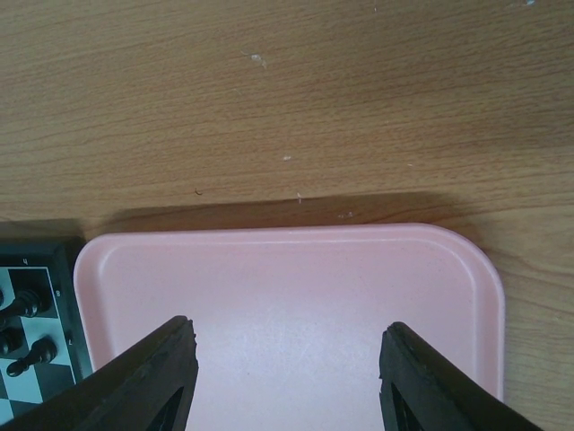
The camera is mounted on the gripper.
From this vantage point, how far off is the spot at pixel [285, 389], in cm? Tell me briefly.
Roughly 19.0 centimeters from the viewpoint.
From this vantage point, how far off is the spot at pixel [324, 123], in cm? Tell me briefly.
Roughly 15.7 centimeters from the viewpoint.
From this vantage point, how far off is the spot at pixel [406, 295], in cm? Tell me briefly.
Roughly 16.2 centimeters from the viewpoint.
From this vantage point, how far off is the spot at pixel [265, 160], in cm? Tell me briefly.
Roughly 16.9 centimeters from the viewpoint.
From this vantage point, how far off is the spot at pixel [10, 227], in cm? Tell me briefly.
Roughly 22.9 centimeters from the viewpoint.
From this vantage point, how far off is the spot at pixel [550, 393], in cm? Tell me briefly.
Roughly 15.3 centimeters from the viewpoint.
